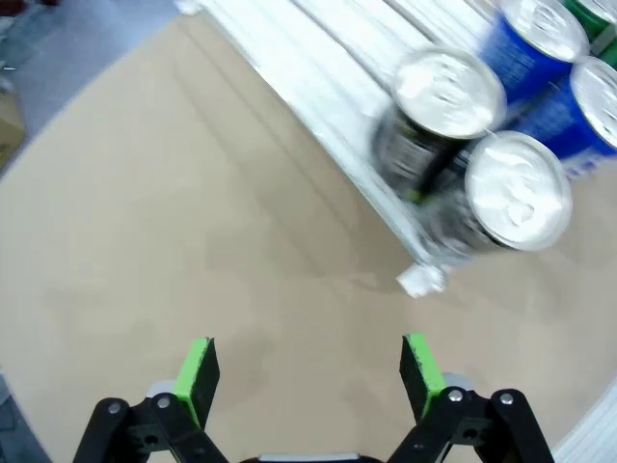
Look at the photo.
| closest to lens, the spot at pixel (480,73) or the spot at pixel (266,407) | The spot at pixel (480,73). |
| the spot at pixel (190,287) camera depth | 27 centimetres. |
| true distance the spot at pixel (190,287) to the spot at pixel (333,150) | 16 centimetres. |
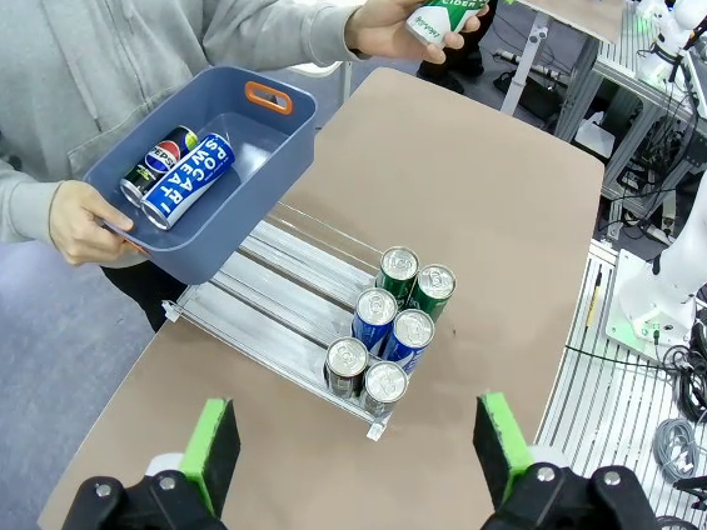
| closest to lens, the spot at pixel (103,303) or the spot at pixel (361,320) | The spot at pixel (361,320). |
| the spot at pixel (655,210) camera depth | 200 centimetres. |
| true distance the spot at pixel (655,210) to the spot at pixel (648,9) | 110 centimetres. |
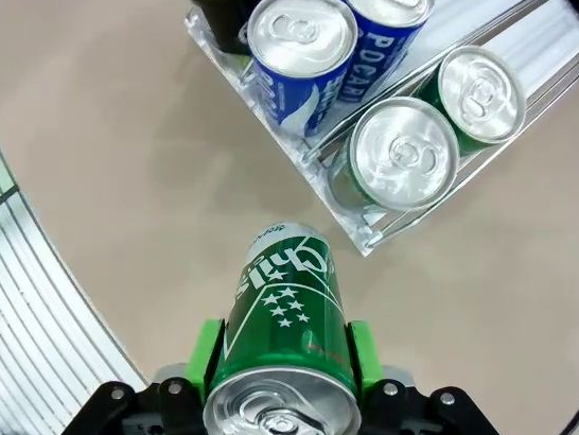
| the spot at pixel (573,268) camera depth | 31 centimetres. |
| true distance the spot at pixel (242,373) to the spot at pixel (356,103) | 25 centimetres. |
